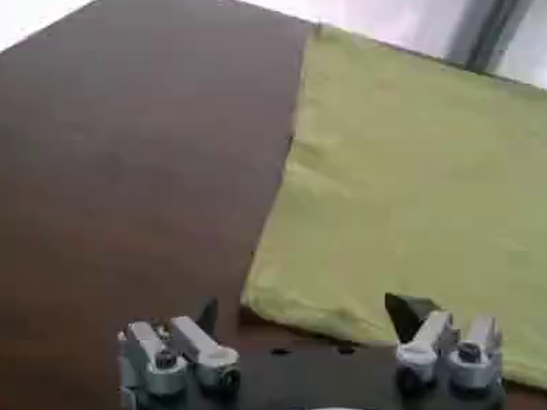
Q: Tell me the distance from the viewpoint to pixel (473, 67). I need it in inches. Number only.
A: 31.5
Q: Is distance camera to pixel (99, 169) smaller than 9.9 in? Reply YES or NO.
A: NO
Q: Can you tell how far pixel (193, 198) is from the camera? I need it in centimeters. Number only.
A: 32.5
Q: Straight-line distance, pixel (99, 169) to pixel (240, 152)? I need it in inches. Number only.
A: 4.4
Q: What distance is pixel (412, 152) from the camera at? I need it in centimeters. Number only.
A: 43.4
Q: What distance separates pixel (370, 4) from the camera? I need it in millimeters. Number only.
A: 763
